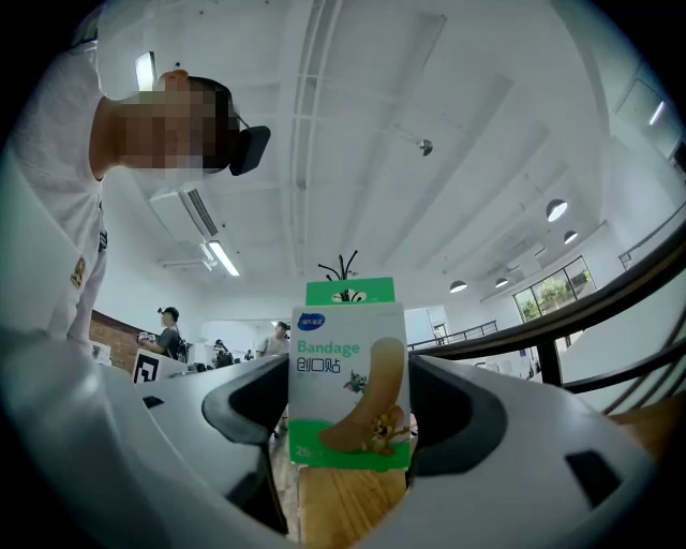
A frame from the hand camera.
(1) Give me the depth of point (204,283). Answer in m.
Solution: 4.347 metres
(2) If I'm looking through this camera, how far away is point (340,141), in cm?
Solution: 220.5 centimetres
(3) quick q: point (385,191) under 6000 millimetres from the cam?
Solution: yes
